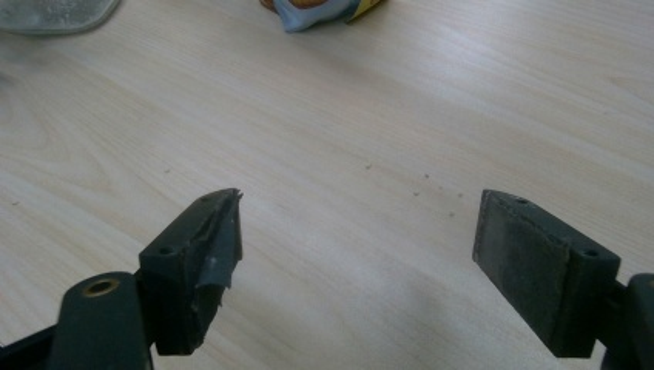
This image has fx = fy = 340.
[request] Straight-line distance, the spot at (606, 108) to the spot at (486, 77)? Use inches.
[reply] Looks like 2.4 inches.
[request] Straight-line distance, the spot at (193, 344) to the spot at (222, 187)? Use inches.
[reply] Looks like 3.6 inches.
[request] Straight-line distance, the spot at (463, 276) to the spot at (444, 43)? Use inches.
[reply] Looks like 5.4 inches.
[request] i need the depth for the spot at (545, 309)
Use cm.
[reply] Roughly 7.1 centimetres from the viewpoint.
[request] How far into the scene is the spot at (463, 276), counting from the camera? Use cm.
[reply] I'd estimate 12.9 centimetres.
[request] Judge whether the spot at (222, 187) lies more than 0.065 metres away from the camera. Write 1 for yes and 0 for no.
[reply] 1
